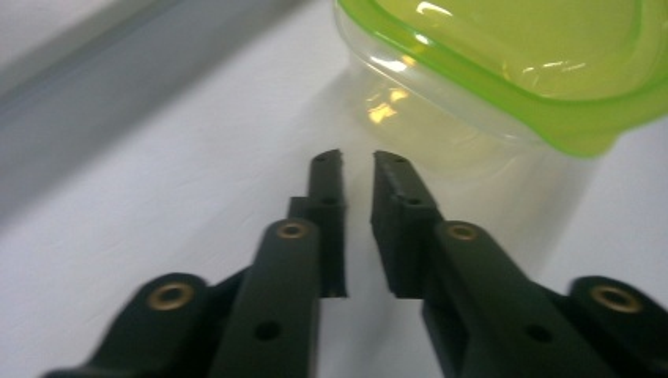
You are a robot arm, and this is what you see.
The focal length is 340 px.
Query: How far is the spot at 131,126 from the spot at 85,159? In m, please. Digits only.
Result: 0.019
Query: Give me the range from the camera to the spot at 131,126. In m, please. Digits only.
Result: 0.129
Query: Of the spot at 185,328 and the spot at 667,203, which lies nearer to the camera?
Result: spot at 185,328
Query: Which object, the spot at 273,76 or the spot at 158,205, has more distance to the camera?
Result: spot at 273,76
